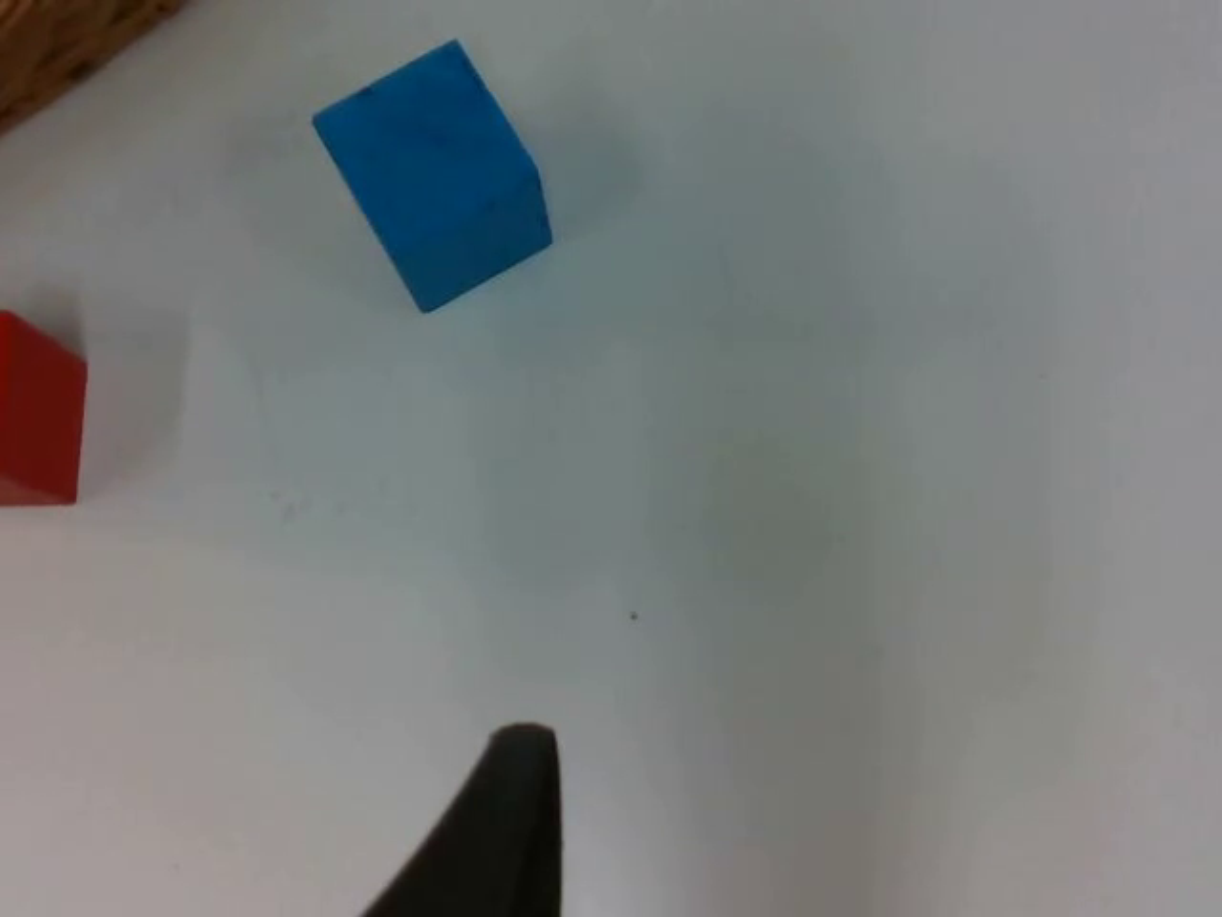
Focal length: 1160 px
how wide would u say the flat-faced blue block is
Roughly 1.9 inches.
